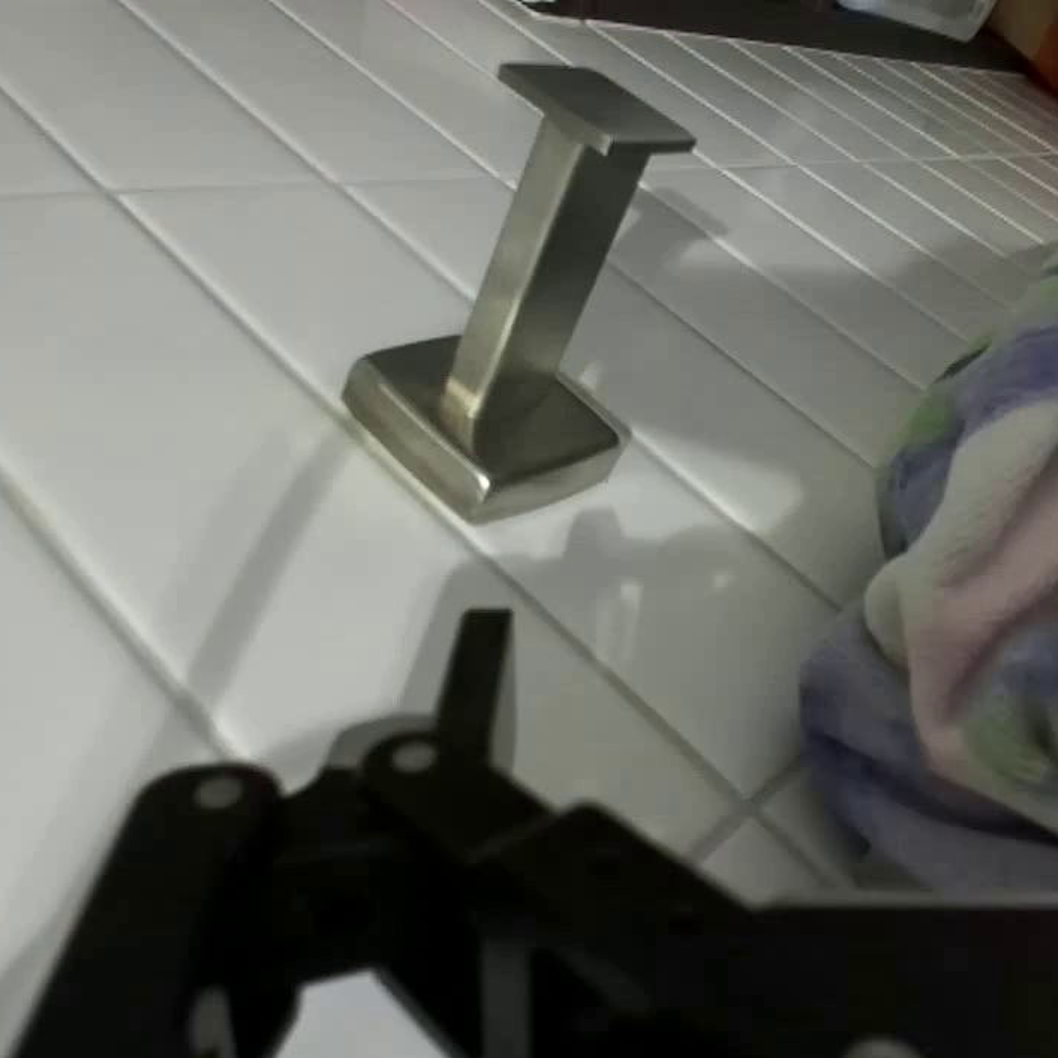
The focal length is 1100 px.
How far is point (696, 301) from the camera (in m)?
0.390
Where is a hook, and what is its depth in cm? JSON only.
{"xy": [546, 286], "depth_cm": 23.7}
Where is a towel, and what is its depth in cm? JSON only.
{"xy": [1043, 555], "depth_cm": 18.1}
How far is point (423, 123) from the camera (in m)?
0.416
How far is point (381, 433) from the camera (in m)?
0.255
